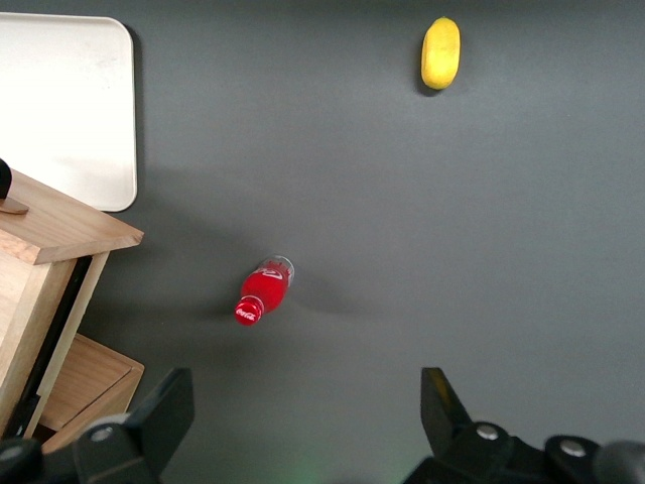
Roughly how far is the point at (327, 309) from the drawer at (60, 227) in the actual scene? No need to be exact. Approx. 374 mm.
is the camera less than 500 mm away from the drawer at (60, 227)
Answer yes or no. Yes.
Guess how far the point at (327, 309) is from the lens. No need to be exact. Approx. 600 mm.
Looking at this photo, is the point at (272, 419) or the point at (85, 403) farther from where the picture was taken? The point at (272, 419).
